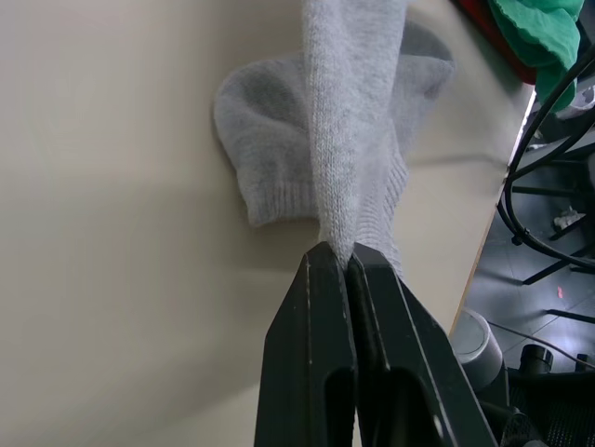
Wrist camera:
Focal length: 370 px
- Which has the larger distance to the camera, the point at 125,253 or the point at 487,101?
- The point at 487,101.
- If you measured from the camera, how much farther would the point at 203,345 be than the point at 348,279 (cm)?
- 2.6 centimeters.
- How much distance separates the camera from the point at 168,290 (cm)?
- 10.2 centimeters.
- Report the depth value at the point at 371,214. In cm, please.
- 11.0 centimeters.
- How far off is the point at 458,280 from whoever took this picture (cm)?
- 19.3 centimeters.
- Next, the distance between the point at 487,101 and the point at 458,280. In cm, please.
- 14.0 centimeters.
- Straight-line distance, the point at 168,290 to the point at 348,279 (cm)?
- 5.3 centimeters.
